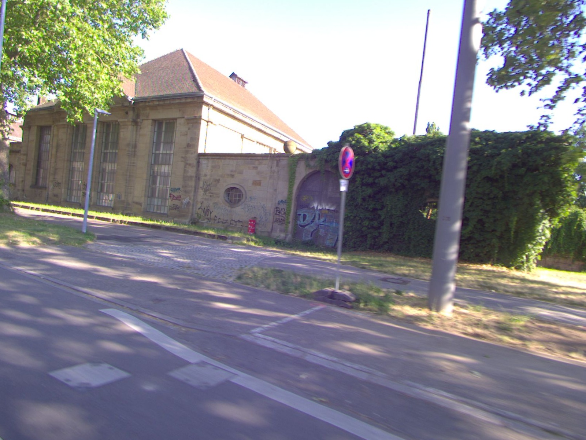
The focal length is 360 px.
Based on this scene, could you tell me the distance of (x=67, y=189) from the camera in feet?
99.6

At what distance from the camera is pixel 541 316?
7.35 meters

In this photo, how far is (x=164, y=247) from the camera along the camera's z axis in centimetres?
1351

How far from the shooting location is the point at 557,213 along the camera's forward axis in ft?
45.3

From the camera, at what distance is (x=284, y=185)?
1997 cm

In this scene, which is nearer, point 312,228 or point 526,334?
point 526,334

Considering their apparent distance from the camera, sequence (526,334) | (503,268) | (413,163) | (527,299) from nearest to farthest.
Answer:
(526,334), (527,299), (503,268), (413,163)

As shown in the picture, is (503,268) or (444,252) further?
(503,268)

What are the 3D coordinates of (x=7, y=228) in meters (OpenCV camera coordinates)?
(-10.12, 0.31, 12.84)

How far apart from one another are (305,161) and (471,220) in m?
8.57

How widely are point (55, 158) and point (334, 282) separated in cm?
3139

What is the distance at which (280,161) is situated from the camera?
2014 centimetres

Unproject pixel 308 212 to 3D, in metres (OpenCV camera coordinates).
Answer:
(0.83, -0.39, 19.65)

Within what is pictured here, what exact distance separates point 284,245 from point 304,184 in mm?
3403

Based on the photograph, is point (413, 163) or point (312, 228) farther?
point (312, 228)

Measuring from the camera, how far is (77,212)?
78.7ft

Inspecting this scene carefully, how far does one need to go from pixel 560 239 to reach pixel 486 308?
20.8 m

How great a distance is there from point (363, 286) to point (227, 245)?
9.11 meters

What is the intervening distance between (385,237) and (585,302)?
8059mm

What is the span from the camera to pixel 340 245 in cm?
1784

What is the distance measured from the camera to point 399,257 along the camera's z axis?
16.1 metres

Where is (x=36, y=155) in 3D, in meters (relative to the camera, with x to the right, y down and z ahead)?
(-23.35, -5.62, 33.03)

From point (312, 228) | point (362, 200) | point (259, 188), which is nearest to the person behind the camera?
point (362, 200)
